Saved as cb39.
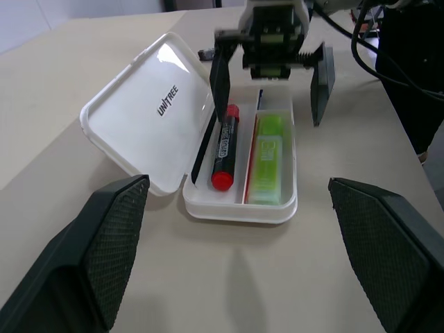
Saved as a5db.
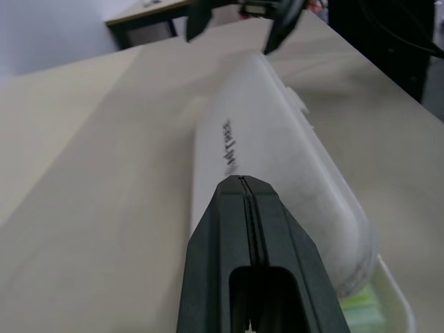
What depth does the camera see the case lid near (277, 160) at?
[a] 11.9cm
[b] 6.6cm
[a] 11.9cm
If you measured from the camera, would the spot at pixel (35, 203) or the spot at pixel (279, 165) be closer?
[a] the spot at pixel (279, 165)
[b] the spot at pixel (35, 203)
[a] the spot at pixel (279, 165)
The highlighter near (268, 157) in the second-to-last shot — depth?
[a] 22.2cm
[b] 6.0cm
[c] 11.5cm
[a] 22.2cm
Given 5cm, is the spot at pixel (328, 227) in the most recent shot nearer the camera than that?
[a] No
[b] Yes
[a] No
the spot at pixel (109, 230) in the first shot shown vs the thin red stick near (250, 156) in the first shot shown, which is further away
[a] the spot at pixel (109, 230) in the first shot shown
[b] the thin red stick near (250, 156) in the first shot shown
[b] the thin red stick near (250, 156) in the first shot shown
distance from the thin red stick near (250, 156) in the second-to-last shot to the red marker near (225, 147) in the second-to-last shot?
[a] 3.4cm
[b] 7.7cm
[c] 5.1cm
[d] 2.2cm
[d] 2.2cm
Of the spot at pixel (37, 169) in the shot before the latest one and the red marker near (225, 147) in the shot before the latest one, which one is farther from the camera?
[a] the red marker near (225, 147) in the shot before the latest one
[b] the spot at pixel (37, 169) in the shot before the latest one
[b] the spot at pixel (37, 169) in the shot before the latest one
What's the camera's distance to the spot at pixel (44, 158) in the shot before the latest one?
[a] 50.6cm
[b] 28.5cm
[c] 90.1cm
[b] 28.5cm
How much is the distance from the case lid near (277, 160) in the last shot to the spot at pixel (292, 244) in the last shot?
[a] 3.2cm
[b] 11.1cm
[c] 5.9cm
[c] 5.9cm
